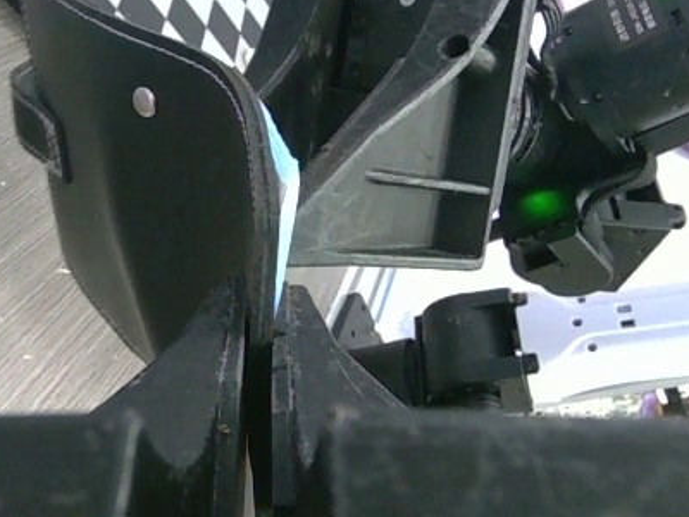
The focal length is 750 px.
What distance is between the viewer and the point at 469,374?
0.500 m

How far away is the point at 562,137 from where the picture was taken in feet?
1.017

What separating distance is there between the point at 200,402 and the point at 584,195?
0.886 feet

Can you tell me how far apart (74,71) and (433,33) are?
0.100m

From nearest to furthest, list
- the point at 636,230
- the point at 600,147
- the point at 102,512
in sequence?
the point at 102,512
the point at 600,147
the point at 636,230

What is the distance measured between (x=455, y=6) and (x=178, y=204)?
10.6 cm

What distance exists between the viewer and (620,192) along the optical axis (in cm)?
32.9

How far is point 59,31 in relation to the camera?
6.33 inches

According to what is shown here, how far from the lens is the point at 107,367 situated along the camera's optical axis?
0.360 m

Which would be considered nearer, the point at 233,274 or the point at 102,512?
the point at 102,512

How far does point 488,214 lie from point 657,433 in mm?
189

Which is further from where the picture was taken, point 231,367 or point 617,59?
point 617,59

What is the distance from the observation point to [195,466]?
0.205ft

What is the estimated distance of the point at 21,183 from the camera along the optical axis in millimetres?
333

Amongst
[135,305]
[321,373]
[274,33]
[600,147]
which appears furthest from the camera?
[600,147]

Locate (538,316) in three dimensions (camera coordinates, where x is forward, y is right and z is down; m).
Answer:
(0.510, 0.126, 0.037)

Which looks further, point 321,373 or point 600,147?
point 600,147

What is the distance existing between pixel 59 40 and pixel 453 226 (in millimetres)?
123

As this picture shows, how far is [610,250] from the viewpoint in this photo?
1.147 feet

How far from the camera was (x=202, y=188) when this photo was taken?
0.146 m

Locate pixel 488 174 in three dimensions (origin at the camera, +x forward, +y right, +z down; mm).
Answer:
(221, 41, -25)

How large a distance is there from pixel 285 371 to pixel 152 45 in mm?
83

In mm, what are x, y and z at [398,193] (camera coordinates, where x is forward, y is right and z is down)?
(207, 14, -18)
